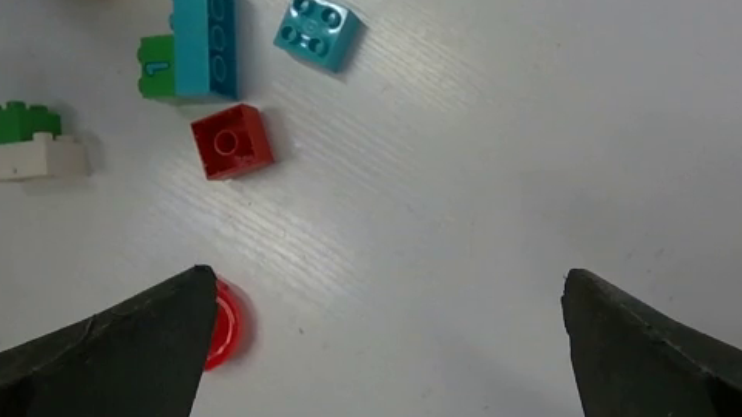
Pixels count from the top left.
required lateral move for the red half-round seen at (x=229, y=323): left
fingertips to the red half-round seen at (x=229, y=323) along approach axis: 7.9 centimetres
